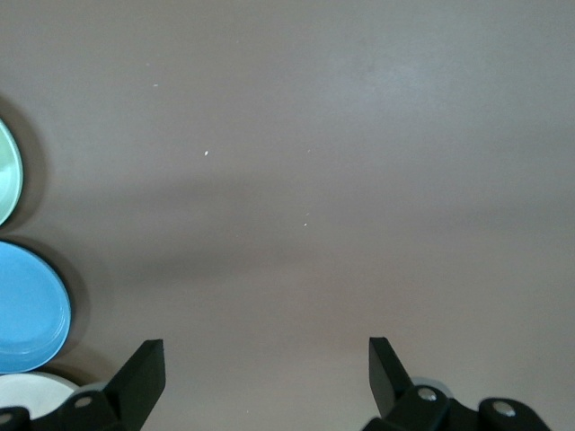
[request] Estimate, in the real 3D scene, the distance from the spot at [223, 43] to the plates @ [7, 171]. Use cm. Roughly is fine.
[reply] 32 centimetres.
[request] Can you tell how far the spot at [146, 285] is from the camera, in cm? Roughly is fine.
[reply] 49 centimetres.
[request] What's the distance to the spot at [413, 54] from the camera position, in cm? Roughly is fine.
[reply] 42 centimetres.
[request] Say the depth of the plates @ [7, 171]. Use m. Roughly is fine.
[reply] 0.44 metres.
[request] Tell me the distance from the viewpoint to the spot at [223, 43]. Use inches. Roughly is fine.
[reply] 16 inches.
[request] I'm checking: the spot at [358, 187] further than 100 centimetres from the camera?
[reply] No.
